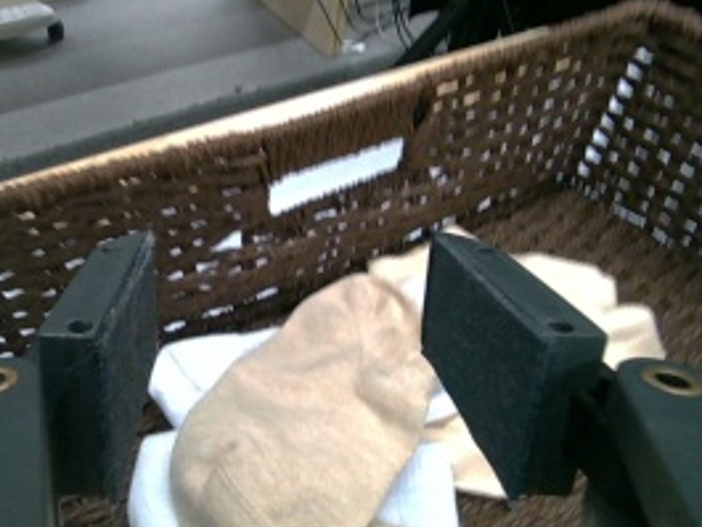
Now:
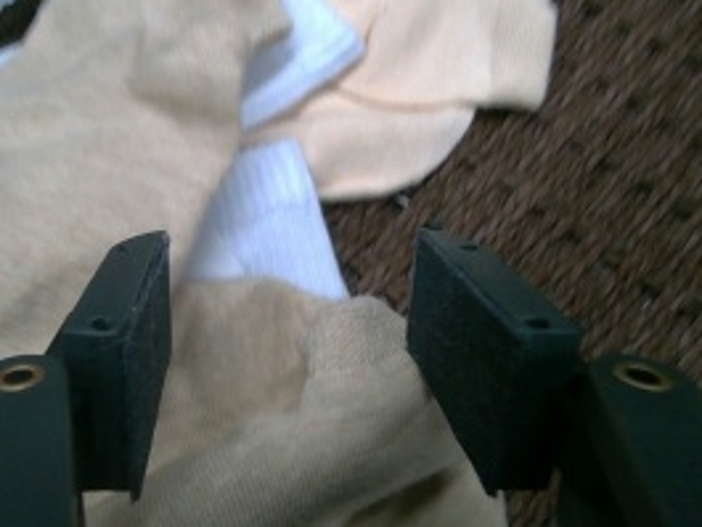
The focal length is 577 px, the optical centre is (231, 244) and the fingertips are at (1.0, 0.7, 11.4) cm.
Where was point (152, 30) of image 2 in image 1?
[366, 349]
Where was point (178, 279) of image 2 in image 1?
[370, 520]
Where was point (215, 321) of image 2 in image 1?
out of view
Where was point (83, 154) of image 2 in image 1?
[324, 424]
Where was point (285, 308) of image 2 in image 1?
out of view
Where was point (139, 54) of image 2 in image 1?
[361, 367]
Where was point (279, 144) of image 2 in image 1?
[435, 444]
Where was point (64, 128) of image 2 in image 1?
[312, 402]
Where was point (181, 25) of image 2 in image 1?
[385, 351]
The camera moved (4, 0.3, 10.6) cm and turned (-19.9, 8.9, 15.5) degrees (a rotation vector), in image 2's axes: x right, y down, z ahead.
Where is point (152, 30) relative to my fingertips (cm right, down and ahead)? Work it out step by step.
Same point in image 1: (366, 349)
Lens distortion: small
With the camera's turn undone = (366, 349) rotated by (19.9, -8.9, -15.5) degrees = (270, 121)
Parallax in x = 270 − 152 = 118 px
Pixels from centre = 270 − 231 = 39 px
Depth = (focal length × move right − pixels from centre × move ahead) / parallax = (577 × 4 − 39 × 10.6) / 118 = (2308 − 413.4) / 118 = 1894.6 / 118 = 16.1 cm
Right of the camera = (x − centre x) × depth / focal length = (152 − 231) × 16.1 / 577 = -2.2 cm
Down from the camera = (y − centre y) × depth / focal length = (30 − 244) × 16.1 / 577 = -6.0 cm
From the fingertips = (right, down, depth) − fingertips = (-2.2, -6.0, 16.1) − (1.0, 0.7, 11.4) = (-3.2, -6.7, 4.7) cm
Between the fingers? no
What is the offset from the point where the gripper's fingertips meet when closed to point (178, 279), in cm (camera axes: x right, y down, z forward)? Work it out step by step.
Same point in image 1: (370, 520)
Lens distortion: small
With the camera's turn undone = (370, 520) rotated by (19.9, -8.9, -15.5) degrees = (306, 269)
Parallax in x = 306 − 178 = 128 px
Pixels from centre = 306 − 231 = 75 px
Depth = (focal length × move right − pixels from centre × move ahead) / parallax = (577 × 4 − 75 × 10.6) / 128 = (2308 − 795) / 128 = 1513 / 128 = 11.8 cm
Right of the camera = (x − centre x) × depth / focal length = (178 − 231) × 11.8 / 577 = -1.1 cm
Down from the camera = (y − centre y) × depth / focal length = (279 − 244) × 11.8 / 577 = 0.7 cm
From the fingertips = (right, down, depth) − fingertips = (-1.1, 0.7, 11.8) − (1.0, 0.7, 11.4) = (-2.1, 0.0, 0.4) cm
Between the fingers? maybe
